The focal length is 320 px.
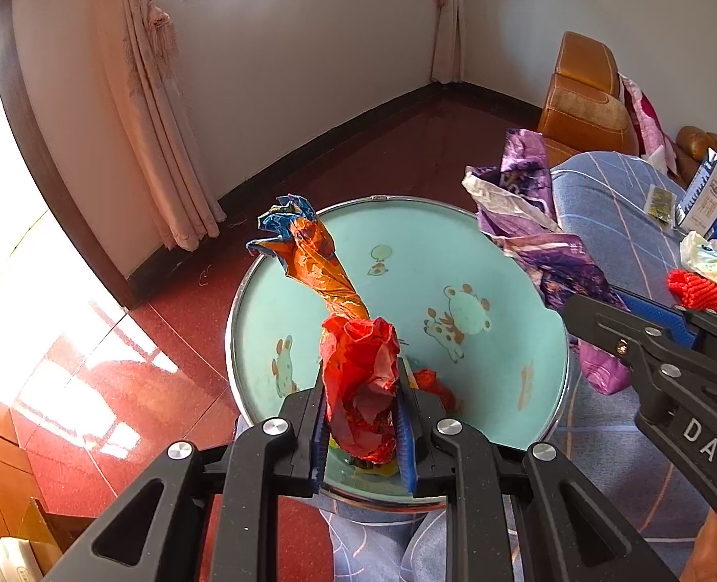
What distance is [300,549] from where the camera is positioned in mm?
507

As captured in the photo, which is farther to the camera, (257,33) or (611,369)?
(257,33)

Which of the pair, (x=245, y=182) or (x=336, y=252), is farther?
(x=245, y=182)

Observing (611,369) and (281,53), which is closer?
(611,369)

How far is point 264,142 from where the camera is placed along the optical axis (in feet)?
3.646

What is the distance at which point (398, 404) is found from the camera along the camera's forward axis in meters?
0.092

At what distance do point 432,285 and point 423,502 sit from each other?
0.724ft

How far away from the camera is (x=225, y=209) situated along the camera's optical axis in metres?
1.096

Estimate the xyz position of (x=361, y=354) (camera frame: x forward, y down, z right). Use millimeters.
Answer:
(94, 19, 1)

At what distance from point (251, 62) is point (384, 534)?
4.172 feet

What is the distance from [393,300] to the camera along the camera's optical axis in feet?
1.081

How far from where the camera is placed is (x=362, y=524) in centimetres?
28.5

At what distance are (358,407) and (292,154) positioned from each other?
1372 millimetres

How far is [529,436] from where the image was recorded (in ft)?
0.486

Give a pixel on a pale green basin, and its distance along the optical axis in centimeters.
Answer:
[494, 282], 25.4 centimeters

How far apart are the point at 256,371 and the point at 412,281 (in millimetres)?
183

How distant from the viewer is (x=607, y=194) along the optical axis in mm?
258

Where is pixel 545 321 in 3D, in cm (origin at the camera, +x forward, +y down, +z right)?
(19.7, 2.2, 13.4)
